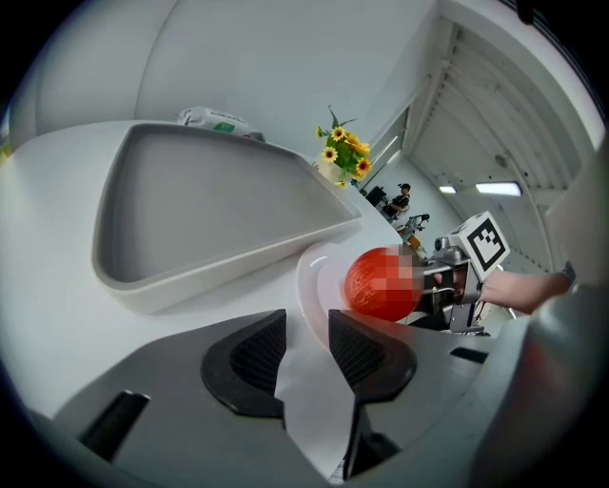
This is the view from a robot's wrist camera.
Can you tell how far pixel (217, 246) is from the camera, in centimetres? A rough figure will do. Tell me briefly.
Pixel (217, 246) is at a depth of 11 centimetres.

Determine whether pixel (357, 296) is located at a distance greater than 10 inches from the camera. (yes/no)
No.

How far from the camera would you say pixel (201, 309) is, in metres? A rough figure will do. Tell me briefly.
Measured from the camera, pixel (201, 309) is 0.08 metres away.

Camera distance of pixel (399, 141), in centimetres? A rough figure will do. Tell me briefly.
In this image, the depth of pixel (399, 141) is roughly 287 centimetres.

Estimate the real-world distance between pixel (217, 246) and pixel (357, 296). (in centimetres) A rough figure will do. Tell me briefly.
The direct distance between pixel (217, 246) and pixel (357, 296) works out to 13 centimetres.

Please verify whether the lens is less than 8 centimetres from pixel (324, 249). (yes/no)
No.

